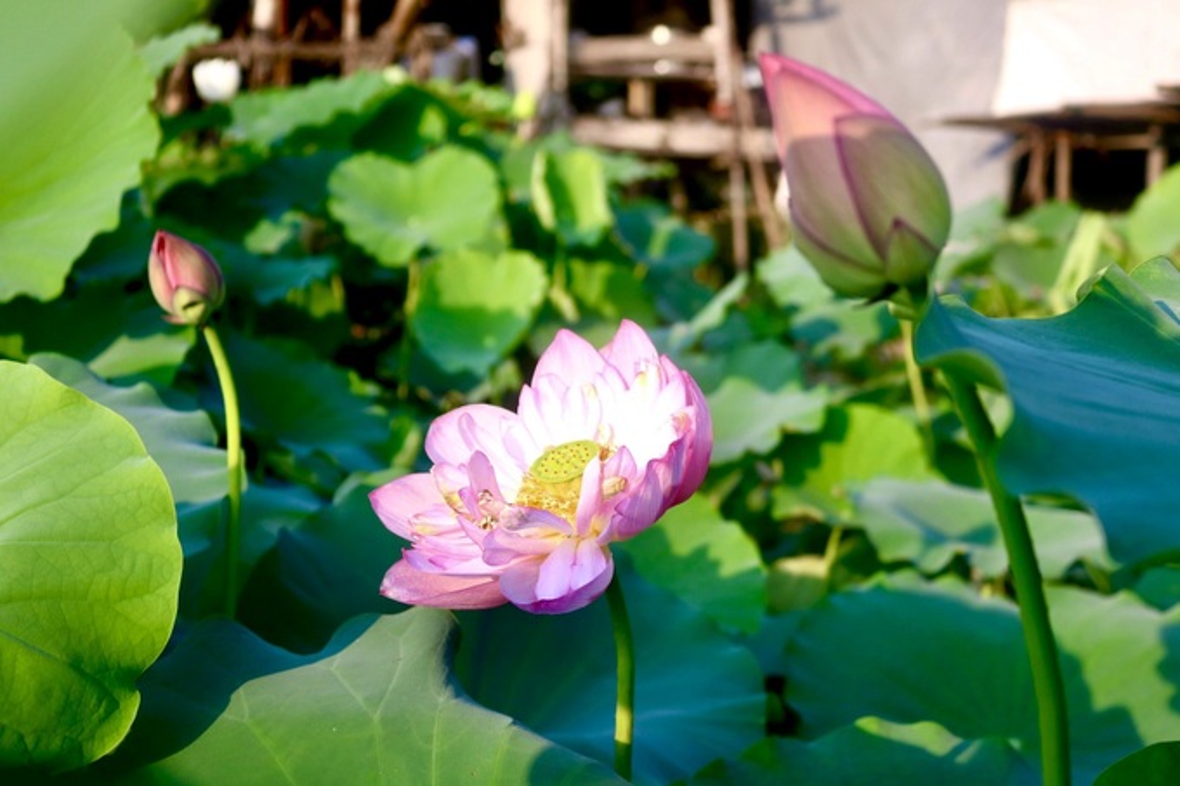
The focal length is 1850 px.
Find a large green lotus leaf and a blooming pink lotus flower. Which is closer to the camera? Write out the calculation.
Large green lotus leaf: pixel (967, 528), depth ≈ 188.0 cm
Blooming pink lotus flower: pixel (547, 481), depth ≈ 97.2 cm
Depths: 97.2 < 188.0
Closer to the camera: blooming pink lotus flower
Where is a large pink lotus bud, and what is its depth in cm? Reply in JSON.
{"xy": [854, 184], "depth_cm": 88.4}
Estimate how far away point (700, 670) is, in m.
1.26
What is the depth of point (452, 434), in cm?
100.2
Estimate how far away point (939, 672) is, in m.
1.39
